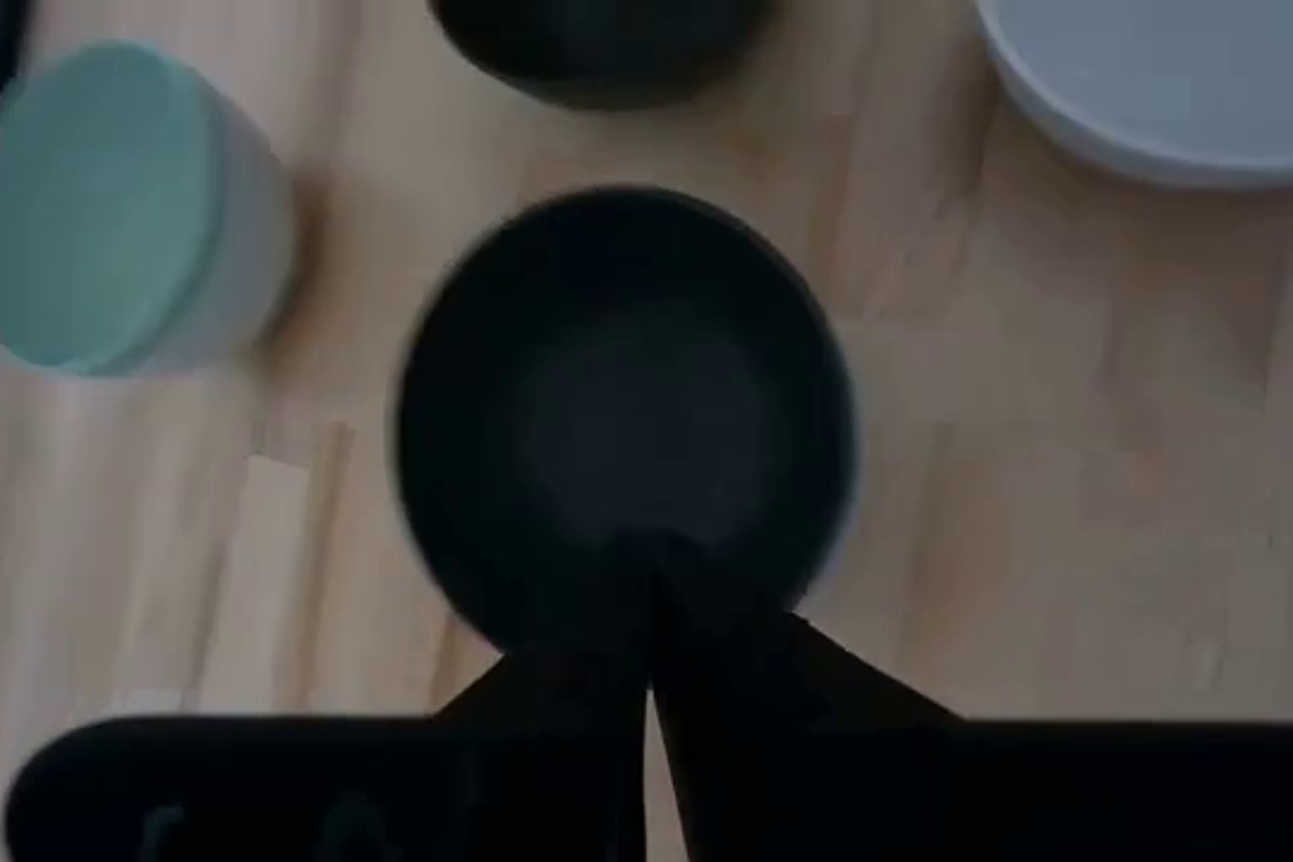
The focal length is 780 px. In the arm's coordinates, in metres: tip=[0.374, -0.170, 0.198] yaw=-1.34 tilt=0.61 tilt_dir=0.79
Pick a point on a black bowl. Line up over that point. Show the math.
Black bowl: at (585, 51)
Where the gripper would land: (776, 568)
Offset right in the picture ≈ -0.072 m
Offset up in the picture ≈ 0.211 m
Picture right, in the arm's axes = (cos(yaw), sin(yaw)) = (cos(-1.34), sin(-1.34)) = (0.229, -0.973)
Picture up, in the arm's axes = (-sin(yaw), cos(yaw)) = (0.973, 0.229)
Move = offset right × picture right + offset up × picture up = -0.072 × (0.229, -0.973) + 0.211 × (0.973, 0.229) = (0.189, 0.118) m
Target = tip + move = (0.374, -0.170) + (0.189, 0.118) = (0.563, -0.052) m
Length of the move = √(0.189² + 0.118²) = 0.223 m
Lined up before the move (within 0.02 m)? 0.223 ≥ 0.02, so no
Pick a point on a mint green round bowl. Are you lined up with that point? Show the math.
Mint green round bowl: at (123, 240)
Where the gripper would land: (776, 568)
Offset right in the picture ≈ -0.321 m
Offset up in the picture ≈ 0.164 m
Picture right, in the arm's axes = (cos(yaw), sin(yaw)) = (cos(-1.34), sin(-1.34)) = (0.229, -0.973)
Picture up, in the arm's axes = (-sin(yaw), cos(yaw)) = (0.973, 0.229)
Move = offset right × picture right + offset up × picture up = -0.321 × (0.229, -0.973) + 0.164 × (0.973, 0.229) = (0.086, 0.350) m
Target = tip + move = (0.374, -0.170) + (0.086, 0.350) = (0.460, 0.180) m
Length of the move = √(0.086² + 0.350²) = 0.360 m
Lined up (within 0.02 m)? 0.360 ≥ 0.02, so no
